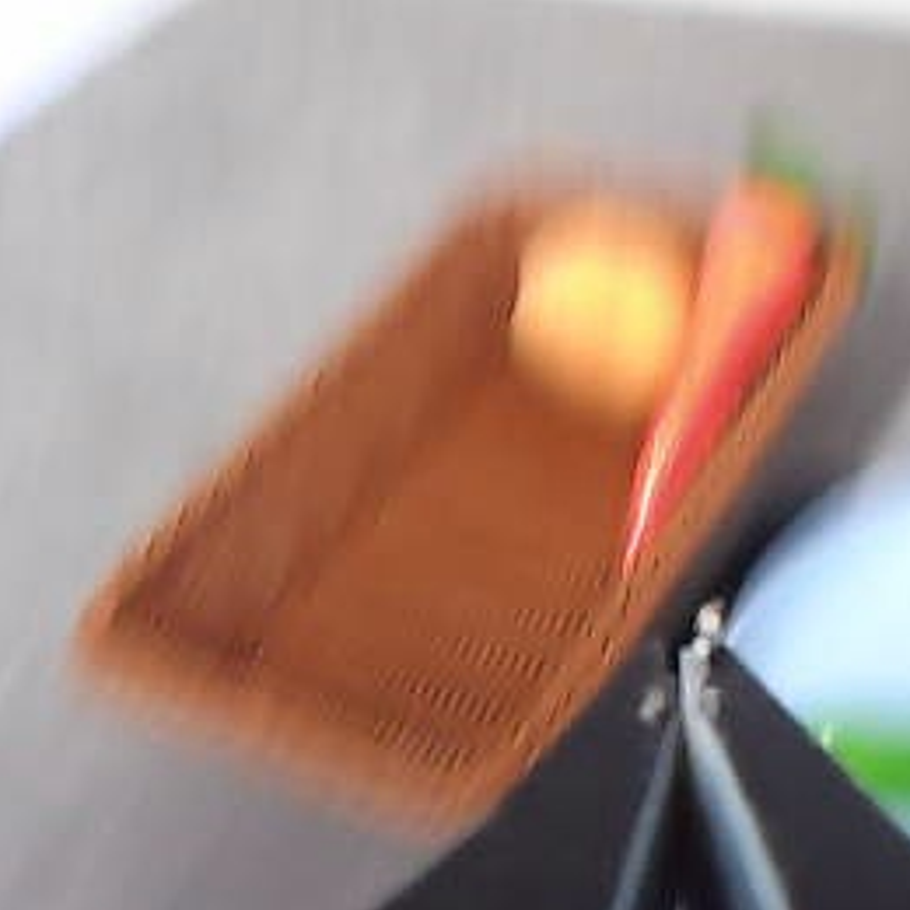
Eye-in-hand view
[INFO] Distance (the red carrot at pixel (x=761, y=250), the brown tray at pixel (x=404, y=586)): 19 cm
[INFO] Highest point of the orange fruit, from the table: 7 cm
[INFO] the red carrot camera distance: 60 cm
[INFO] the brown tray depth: 60 cm
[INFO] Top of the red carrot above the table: 8 cm
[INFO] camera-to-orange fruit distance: 61 cm
